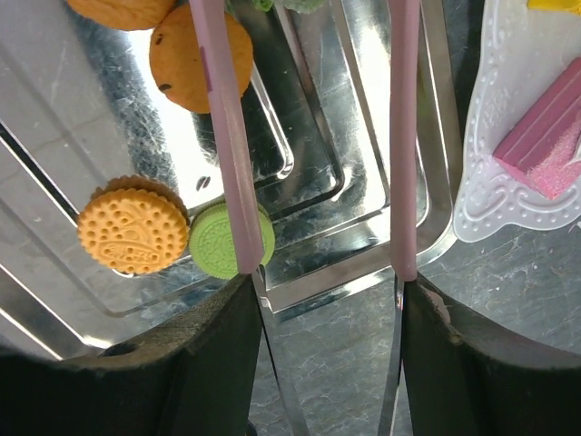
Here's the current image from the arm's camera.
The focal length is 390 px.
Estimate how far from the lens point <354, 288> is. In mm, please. Approximately 240 millimeters
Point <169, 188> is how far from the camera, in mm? Approximately 200 millimeters
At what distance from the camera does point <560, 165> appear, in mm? Approximately 179 millimeters
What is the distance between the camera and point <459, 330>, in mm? Approximately 79 millimeters
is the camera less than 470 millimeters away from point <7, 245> Yes
